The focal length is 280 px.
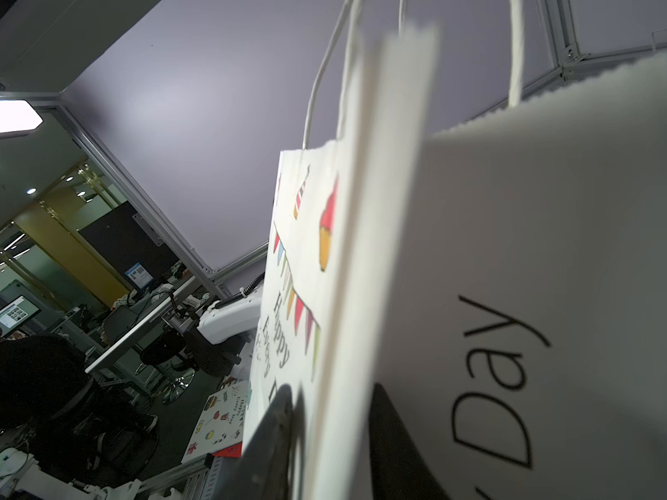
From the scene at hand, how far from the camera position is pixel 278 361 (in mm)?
141

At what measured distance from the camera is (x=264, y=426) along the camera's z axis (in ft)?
0.264

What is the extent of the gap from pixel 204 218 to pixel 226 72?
350mm

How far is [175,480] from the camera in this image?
0.838 m

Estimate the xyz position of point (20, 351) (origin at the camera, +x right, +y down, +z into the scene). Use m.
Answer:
(-2.135, 0.645, 1.882)

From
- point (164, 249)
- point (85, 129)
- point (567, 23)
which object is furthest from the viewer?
point (164, 249)

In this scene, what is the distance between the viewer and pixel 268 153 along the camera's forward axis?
0.695 m

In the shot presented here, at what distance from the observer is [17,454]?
72.6cm

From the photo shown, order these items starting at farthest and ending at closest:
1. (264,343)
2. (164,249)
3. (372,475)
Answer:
(164,249), (264,343), (372,475)

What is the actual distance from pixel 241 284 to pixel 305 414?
31.26 inches

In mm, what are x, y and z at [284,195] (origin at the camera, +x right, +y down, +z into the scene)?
(-32, -33, 181)

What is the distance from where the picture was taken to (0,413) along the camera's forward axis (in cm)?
182.6

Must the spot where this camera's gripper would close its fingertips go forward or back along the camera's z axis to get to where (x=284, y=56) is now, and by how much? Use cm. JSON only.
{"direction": "forward", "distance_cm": 51.2}

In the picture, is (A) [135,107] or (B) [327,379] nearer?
(B) [327,379]

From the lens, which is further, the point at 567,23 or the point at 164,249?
the point at 164,249

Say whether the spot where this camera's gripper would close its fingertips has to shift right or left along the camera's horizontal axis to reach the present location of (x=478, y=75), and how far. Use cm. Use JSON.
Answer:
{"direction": "right", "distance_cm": 32.8}

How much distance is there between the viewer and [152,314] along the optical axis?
0.850 m

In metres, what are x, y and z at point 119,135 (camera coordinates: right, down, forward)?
(-0.526, -0.264, 0.672)

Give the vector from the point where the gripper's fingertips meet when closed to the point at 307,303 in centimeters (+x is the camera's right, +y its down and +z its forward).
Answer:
(-0.9, -2.9, 1.2)

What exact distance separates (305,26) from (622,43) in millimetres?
590

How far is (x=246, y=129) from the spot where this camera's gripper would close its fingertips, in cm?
69.2

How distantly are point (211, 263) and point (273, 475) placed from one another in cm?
83.5

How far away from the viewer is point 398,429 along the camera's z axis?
0.240 feet

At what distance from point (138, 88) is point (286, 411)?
0.798 metres

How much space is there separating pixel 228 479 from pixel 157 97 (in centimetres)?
79.2

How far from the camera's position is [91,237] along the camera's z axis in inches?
30.83

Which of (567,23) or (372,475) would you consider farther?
(567,23)
